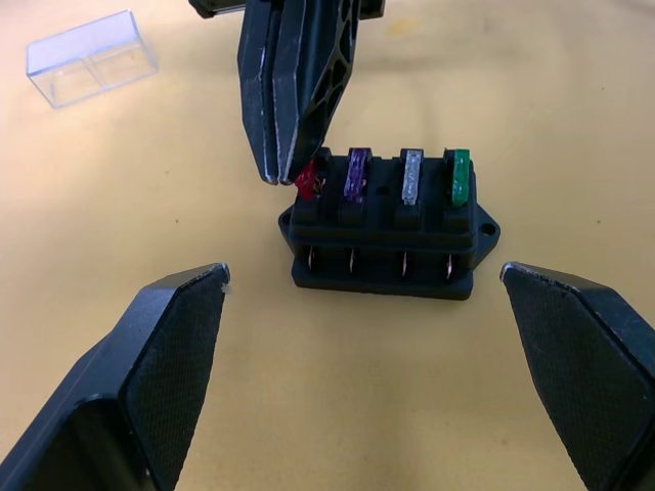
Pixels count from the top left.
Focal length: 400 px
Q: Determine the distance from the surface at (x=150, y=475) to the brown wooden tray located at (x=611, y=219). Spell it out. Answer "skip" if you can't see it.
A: skip
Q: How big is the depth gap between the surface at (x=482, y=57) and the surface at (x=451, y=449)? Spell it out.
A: nine centimetres
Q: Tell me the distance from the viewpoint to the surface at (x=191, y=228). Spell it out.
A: seventeen centimetres
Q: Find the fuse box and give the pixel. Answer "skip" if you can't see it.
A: (x=388, y=237)
